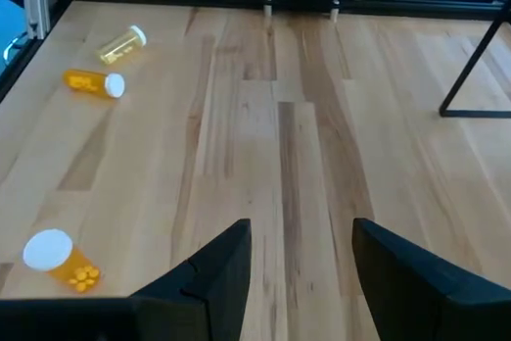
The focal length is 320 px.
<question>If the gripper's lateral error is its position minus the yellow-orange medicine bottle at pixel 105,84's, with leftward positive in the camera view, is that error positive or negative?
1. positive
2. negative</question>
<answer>2</answer>
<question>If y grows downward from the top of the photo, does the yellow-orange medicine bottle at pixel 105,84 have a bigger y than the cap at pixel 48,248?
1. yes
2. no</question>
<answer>2</answer>
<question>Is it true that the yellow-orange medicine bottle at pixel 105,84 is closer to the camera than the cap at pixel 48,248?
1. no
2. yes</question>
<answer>1</answer>
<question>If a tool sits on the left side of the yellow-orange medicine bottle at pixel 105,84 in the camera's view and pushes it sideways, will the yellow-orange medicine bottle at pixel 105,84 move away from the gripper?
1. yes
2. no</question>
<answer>2</answer>
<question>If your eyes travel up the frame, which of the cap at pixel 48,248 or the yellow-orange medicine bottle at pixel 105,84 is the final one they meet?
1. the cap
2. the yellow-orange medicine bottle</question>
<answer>2</answer>
